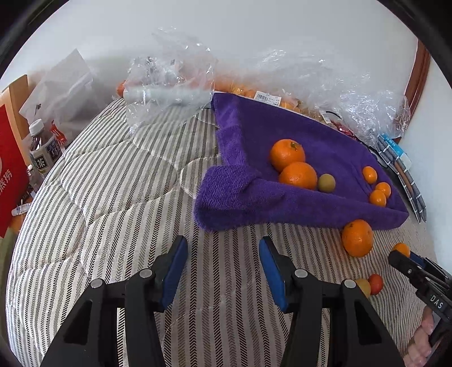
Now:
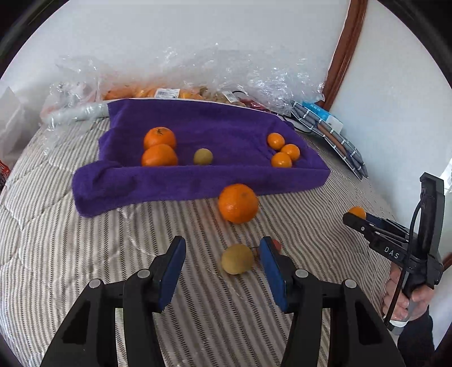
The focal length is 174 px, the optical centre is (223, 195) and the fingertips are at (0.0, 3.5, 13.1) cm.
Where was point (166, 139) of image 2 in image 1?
[300, 156]
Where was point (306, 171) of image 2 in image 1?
[397, 213]
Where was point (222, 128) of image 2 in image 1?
[324, 151]
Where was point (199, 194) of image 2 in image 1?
[329, 223]
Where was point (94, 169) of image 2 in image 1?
[237, 176]
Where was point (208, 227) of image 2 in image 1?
[333, 257]
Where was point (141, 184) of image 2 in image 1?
[285, 204]
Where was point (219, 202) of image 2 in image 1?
[345, 234]
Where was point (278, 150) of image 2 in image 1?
[372, 184]
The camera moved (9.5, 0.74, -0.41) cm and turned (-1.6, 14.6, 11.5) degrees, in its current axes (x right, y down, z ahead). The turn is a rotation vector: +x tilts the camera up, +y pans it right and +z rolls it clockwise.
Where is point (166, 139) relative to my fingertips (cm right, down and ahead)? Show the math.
Match in image 1: (300, 156)
Lens distortion: too large to triangulate
Estimated depth ≈ 19.2 cm
Right of the camera ≈ -6.8 cm
Down from the camera ≈ -6.8 cm
From the fingertips = (right, down, depth) - fingertips = (-6.8, -6.8, 19.2) - (0.0, 3.5, 13.1) = (-6.8, -10.3, 6.1) cm
Between the fingers? no
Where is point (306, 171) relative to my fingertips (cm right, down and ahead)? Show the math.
Match in image 1: (397, 213)
Lens distortion: too large to triangulate
Estimated depth ≈ 22.5 cm
Right of the camera ≈ 11.7 cm
Down from the camera ≈ -3.5 cm
From the fingertips = (right, down, depth) - fingertips = (11.7, -3.5, 22.5) - (0.0, 3.5, 13.1) = (11.7, -7.0, 9.4) cm
Between the fingers? no
